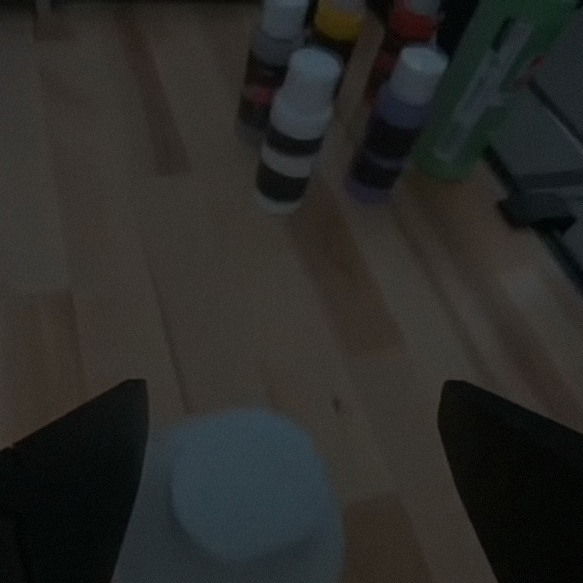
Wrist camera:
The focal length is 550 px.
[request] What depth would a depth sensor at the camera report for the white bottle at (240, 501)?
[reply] roughly 92 mm
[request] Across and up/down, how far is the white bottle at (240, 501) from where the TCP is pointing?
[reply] left: 13 mm, then down: 7 mm
